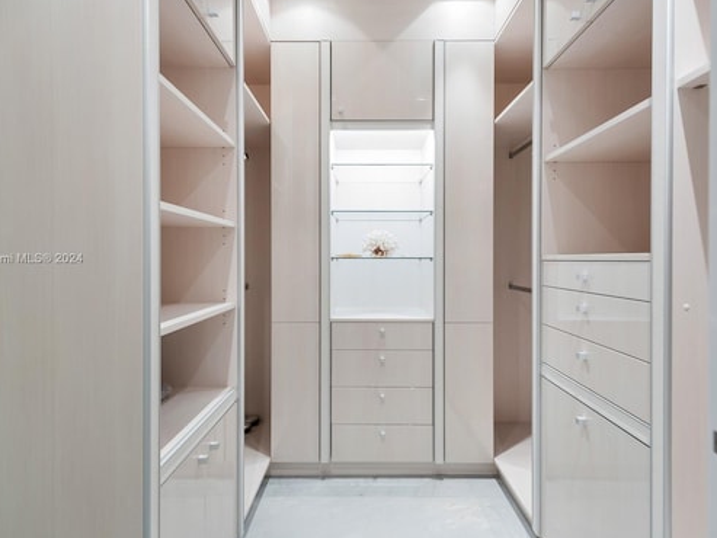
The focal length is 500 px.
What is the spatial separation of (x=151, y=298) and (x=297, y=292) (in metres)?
1.48

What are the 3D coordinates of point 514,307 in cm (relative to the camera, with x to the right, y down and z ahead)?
(101, 25, 321)

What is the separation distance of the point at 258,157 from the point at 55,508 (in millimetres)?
2419

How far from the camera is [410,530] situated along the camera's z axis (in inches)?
86.6

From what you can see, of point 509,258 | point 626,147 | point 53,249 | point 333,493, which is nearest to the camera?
point 53,249

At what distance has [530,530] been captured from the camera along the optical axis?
2.20m

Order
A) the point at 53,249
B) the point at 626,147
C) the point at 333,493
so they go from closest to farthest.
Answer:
the point at 53,249, the point at 626,147, the point at 333,493

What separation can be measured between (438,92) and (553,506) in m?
2.02

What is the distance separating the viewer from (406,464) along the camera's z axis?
2697mm

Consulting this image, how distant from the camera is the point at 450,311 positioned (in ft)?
8.71

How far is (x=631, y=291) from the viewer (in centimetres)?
135

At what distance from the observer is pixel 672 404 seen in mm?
1184

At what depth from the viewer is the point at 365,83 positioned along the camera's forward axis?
265 centimetres

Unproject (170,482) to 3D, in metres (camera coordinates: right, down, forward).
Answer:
(-0.49, 0.56, 1.32)

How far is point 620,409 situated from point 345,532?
4.38 ft

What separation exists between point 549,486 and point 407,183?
174cm

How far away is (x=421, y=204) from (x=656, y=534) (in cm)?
201

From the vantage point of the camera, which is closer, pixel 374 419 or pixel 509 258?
pixel 374 419

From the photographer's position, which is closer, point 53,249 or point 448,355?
point 53,249

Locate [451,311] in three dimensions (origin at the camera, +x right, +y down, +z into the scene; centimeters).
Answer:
(50, 23, 266)

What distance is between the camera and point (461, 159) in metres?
2.65

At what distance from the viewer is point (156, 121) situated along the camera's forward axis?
121cm

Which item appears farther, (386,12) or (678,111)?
(386,12)
